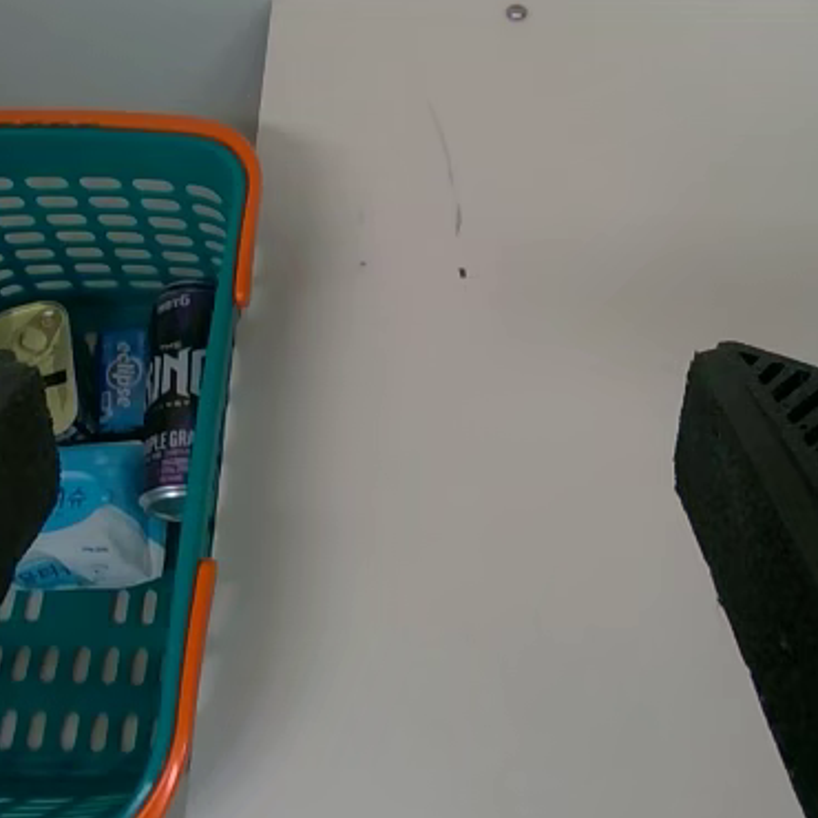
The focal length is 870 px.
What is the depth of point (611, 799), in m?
0.38
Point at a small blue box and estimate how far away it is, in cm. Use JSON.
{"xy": [120, 343], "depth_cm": 61.3}
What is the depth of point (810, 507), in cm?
8.4
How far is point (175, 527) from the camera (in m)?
0.56
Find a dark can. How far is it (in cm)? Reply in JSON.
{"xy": [177, 337], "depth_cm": 57.2}
